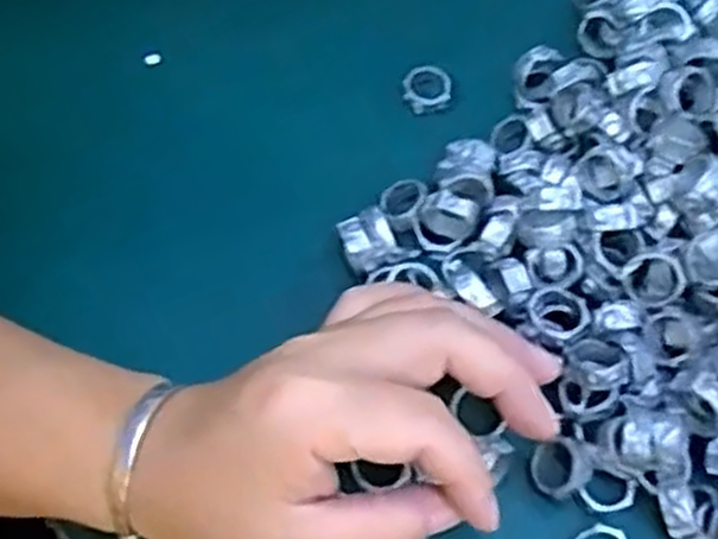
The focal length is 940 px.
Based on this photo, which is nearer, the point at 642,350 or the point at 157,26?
the point at 642,350

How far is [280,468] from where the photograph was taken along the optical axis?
275 mm

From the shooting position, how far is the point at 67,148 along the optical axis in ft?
1.629

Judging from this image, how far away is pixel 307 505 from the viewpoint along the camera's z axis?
0.933ft

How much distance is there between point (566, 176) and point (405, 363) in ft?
0.430

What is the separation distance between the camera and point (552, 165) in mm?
385

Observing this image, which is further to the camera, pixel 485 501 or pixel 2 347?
pixel 2 347

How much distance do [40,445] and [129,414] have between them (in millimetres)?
29

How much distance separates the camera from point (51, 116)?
0.498 meters

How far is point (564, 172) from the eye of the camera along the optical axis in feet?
1.246

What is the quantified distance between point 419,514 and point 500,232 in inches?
4.79

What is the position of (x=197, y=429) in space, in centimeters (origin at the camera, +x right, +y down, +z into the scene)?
(-4.9, 4.9, 28.8)

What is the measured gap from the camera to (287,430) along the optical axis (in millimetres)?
271

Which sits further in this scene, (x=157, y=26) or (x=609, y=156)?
(x=157, y=26)

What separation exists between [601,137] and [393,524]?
18.4 cm

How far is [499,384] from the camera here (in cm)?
29.0

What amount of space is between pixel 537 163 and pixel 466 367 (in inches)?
5.13

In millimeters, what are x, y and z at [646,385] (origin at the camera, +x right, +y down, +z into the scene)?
(104, 42, 339)

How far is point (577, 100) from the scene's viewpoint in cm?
39.4

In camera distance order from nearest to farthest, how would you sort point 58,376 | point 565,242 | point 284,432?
point 284,432
point 58,376
point 565,242

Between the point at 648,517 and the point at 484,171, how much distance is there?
0.145 m

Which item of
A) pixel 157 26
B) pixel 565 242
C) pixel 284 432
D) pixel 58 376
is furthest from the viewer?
pixel 157 26

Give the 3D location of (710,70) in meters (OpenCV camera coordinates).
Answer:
(0.138, -0.078, 0.365)
